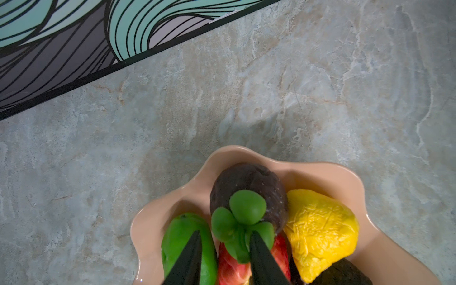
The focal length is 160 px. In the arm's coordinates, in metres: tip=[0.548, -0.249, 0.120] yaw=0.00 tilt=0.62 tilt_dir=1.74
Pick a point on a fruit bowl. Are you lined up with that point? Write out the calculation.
Fruit bowl: pixel (173, 205)
Going straight down, the gripper lands at: (224, 234)
Offset right in the picture: about -0.054 m
Offset up in the picture: about 0.007 m
Picture right, in the arm's axes = (cos(yaw), sin(yaw)) = (cos(0.00), sin(0.00)) = (1.000, 0.000)
Picture up, in the arm's axes = (-sin(yaw), cos(yaw)) = (0.000, 1.000)
Move = offset right * picture right + offset up * picture up = -0.054 * (1.000, 0.000) + 0.007 * (0.000, 1.000) = (-0.054, 0.007) m
Goal = tip + move = (0.548, -0.249) + (-0.054, 0.007) = (0.494, -0.242) m
Length of the move = sqrt((-0.054)^2 + 0.007^2) = 0.054 m
Lined up (within 0.02 m)? 0.054 >= 0.02, so no
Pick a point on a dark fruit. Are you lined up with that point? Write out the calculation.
Dark fruit: pixel (247, 182)
Going straight down, the gripper lands at: (224, 234)
Offset right in the picture: about 0.015 m
Offset up in the picture: about 0.029 m
Picture right, in the arm's axes = (cos(yaw), sin(yaw)) = (cos(0.00), sin(0.00)) = (1.000, 0.000)
Picture up, in the arm's axes = (-sin(yaw), cos(yaw)) = (0.000, 1.000)
Move = offset right * picture right + offset up * picture up = 0.015 * (1.000, 0.000) + 0.029 * (0.000, 1.000) = (0.015, 0.029) m
Goal = tip + move = (0.548, -0.249) + (0.015, 0.029) = (0.563, -0.220) m
Length of the move = sqrt(0.015^2 + 0.029^2) = 0.033 m
Lined up (within 0.02 m)? 0.033 >= 0.02, so no
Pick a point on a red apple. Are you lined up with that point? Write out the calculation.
Red apple: pixel (230, 269)
Going straight down, the gripper lands at: (224, 234)
Offset right in the picture: about 0.001 m
Offset up in the picture: about -0.035 m
Picture right, in the arm's axes = (cos(yaw), sin(yaw)) = (cos(0.00), sin(0.00)) = (1.000, 0.000)
Picture up, in the arm's axes = (-sin(yaw), cos(yaw)) = (0.000, 1.000)
Move = offset right * picture right + offset up * picture up = 0.001 * (1.000, 0.000) + (-0.035) * (0.000, 1.000) = (0.001, -0.035) m
Goal = tip + move = (0.548, -0.249) + (0.001, -0.035) = (0.549, -0.284) m
Length of the move = sqrt(0.001^2 + (-0.035)^2) = 0.035 m
Lined up (within 0.02 m)? 0.035 >= 0.02, so no
